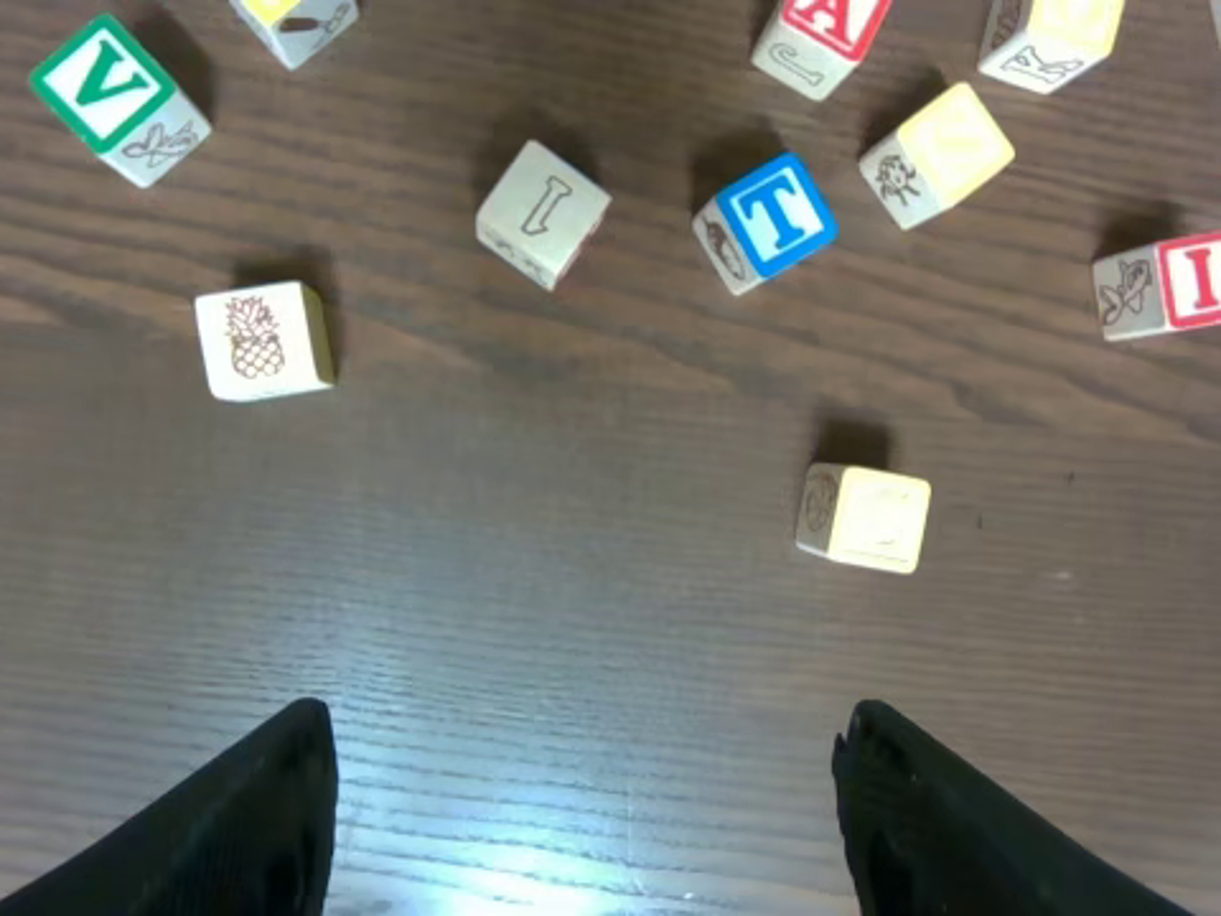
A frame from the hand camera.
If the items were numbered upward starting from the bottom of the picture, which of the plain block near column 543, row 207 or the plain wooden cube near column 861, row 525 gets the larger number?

the plain block

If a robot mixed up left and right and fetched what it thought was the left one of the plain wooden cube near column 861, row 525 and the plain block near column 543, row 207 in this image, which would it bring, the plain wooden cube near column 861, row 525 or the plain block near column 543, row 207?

the plain wooden cube

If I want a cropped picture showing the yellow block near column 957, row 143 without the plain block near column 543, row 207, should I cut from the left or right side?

left

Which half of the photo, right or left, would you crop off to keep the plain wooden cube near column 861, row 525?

left

